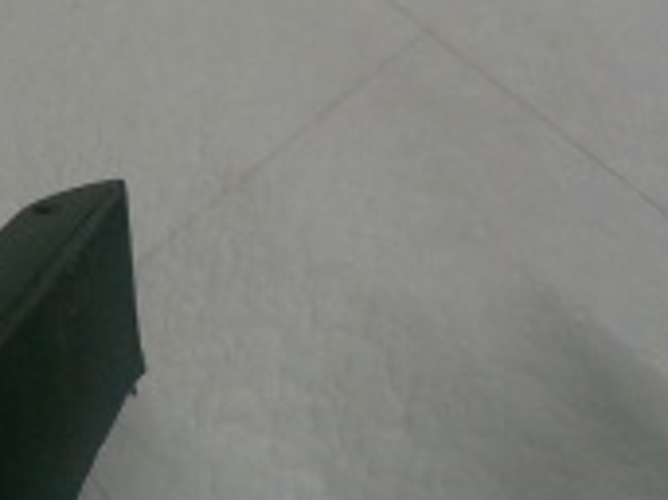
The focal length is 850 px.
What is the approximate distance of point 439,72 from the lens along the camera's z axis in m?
0.154

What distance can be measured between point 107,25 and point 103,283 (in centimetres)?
9.0

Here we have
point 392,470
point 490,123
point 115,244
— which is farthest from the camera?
point 490,123

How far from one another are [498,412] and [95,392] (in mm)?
64

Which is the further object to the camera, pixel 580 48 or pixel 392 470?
pixel 580 48

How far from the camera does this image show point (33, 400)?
74mm

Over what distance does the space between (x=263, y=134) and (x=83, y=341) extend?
0.242ft

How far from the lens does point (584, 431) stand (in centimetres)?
12.6

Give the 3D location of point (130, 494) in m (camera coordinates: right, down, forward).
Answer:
(-0.029, 0.035, 0.127)

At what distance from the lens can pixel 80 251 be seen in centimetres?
8.3

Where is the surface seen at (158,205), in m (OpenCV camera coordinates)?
(-0.030, -0.008, 0.147)

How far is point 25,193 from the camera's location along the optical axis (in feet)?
0.490

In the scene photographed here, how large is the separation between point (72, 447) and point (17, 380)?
0.56 inches

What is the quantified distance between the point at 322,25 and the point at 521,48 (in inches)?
1.49

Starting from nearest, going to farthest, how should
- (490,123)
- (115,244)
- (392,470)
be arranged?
(115,244) < (392,470) < (490,123)

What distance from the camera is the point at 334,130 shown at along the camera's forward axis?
0.150m

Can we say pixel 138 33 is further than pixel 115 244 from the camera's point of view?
Yes

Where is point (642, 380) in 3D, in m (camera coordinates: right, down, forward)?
(0.047, 0.020, 0.129)

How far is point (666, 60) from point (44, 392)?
0.407 ft

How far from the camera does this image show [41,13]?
16.6 centimetres

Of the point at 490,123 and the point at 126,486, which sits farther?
the point at 490,123

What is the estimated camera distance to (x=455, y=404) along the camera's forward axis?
129 mm

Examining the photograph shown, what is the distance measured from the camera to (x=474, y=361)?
132 millimetres
